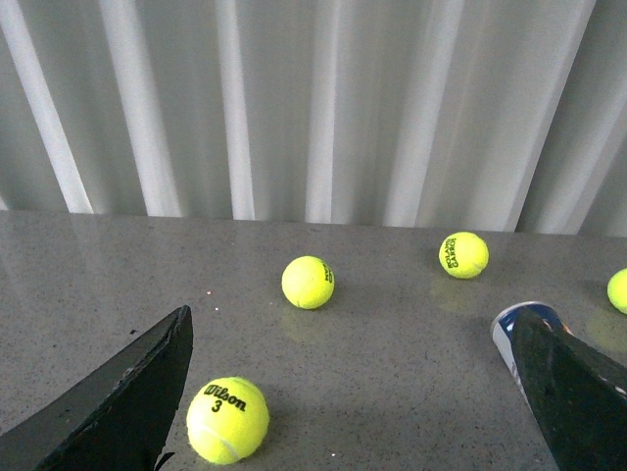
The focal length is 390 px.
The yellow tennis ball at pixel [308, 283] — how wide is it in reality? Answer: 65 mm
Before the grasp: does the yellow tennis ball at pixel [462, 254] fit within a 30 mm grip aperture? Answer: No
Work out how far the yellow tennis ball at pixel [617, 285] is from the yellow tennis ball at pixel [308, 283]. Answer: 432 mm
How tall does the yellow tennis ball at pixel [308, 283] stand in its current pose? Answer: 65 mm
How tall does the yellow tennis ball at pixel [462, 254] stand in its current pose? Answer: 64 mm
